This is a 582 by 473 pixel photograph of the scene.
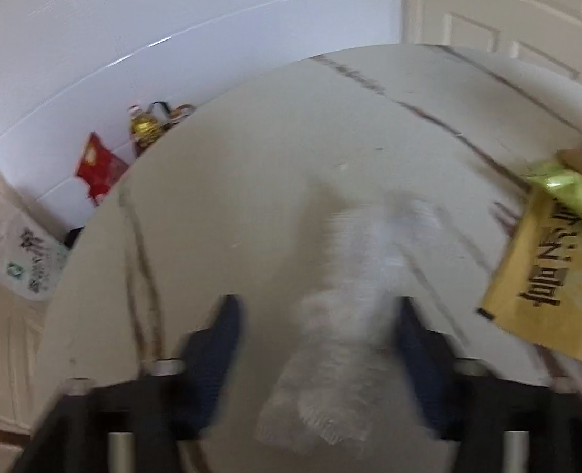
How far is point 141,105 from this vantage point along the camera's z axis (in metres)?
0.934

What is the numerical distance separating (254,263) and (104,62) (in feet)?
3.160

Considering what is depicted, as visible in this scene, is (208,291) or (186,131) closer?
(208,291)

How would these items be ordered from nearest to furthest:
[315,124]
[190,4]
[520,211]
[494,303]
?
[494,303] < [520,211] < [315,124] < [190,4]

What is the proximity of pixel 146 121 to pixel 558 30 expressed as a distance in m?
1.284

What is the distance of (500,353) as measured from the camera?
0.383ft

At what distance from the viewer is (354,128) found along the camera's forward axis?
22.1cm

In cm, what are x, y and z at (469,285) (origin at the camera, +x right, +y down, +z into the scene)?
(8.2, 2.4, 13.9)

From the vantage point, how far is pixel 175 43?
0.860 metres

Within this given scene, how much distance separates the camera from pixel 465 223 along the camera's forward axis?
6.33 inches

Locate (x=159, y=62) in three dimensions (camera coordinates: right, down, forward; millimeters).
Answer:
(-412, -519, 874)

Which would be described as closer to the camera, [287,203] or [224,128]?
[287,203]

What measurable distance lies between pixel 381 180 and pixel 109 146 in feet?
3.416

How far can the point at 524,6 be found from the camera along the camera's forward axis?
660 millimetres

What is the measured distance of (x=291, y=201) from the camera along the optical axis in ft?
0.602

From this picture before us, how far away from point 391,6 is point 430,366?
4.813 feet

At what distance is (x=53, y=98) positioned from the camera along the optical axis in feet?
2.462
